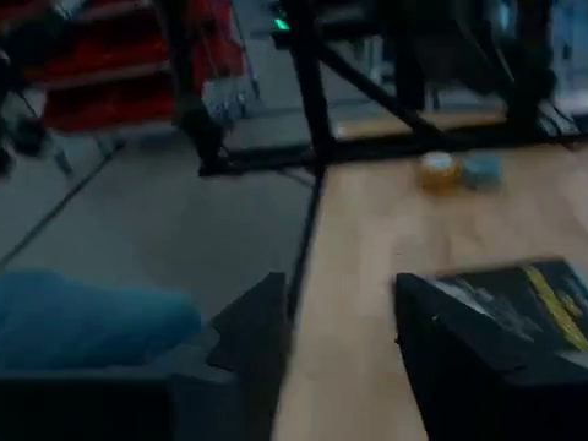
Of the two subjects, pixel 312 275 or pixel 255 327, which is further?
pixel 312 275

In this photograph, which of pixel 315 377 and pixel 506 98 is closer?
pixel 315 377

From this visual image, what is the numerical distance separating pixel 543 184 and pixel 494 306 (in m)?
0.285

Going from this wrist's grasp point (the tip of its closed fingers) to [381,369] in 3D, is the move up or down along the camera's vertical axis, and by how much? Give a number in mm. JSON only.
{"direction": "down", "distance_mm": 148}

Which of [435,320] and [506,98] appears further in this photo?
[506,98]

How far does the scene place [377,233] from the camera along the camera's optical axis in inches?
24.56

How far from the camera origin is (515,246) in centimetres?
53.8

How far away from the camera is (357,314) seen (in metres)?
0.512

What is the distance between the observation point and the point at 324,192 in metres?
0.745

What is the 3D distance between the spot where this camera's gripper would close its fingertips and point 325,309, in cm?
43.4

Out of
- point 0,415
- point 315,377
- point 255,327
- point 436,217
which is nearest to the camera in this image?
point 0,415

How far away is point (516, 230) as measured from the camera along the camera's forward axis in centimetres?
56.1

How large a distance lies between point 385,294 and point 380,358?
0.097 m

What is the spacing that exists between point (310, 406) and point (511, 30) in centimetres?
65.3

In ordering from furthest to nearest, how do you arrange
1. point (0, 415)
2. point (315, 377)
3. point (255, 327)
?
point (315, 377), point (255, 327), point (0, 415)

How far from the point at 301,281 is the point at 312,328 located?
3.45 inches

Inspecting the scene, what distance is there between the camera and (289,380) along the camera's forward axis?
1.507 feet

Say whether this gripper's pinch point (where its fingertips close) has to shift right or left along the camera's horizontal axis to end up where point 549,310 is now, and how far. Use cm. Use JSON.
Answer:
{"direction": "right", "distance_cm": 27.1}

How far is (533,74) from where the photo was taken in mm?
657

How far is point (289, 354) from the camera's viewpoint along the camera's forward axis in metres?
0.486

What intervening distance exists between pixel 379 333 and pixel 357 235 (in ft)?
0.617

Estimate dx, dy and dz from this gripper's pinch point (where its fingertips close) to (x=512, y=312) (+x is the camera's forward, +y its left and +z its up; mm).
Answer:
(332, -234, -85)

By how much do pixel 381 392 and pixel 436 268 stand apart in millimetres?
197

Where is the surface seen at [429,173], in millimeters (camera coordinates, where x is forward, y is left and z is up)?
(669, -229, 80)

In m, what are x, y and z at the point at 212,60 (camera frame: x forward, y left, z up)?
(2.987, 0.608, 1.196)

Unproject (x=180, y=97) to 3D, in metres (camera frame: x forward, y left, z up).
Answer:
(0.821, 0.232, 0.253)

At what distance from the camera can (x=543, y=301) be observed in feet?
1.450
